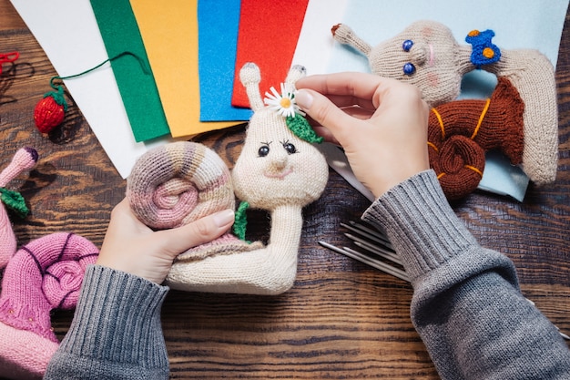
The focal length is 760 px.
**Can you estimate how far the brown knitted toy @ (449, 68) is from the red felt strawberry @ (50, 110)?
A: 132.0 centimeters
B: 88.1 centimeters
C: 58.8 centimeters
D: 39.3 centimeters**
D

**the brown knitted toy @ (449, 68) how wide
A: 14.8 centimeters
B: 7.6 centimeters
C: 3.9 centimeters**
A

**What is the true length of the brown knitted toy @ (449, 68), not its size in pixels?
A: 49.8 centimeters
B: 107.7 centimeters
C: 10.6 centimeters
D: 23.0 centimeters**
D

**Looking at the picture, what's the actual width of the red felt strawberry @ (50, 110)?
A: 1.6 centimeters
B: 3.0 centimeters**
B

**In the real world, how long is the red felt strawberry @ (50, 110)?
A: 4.9 centimeters
B: 9.2 centimeters**
A

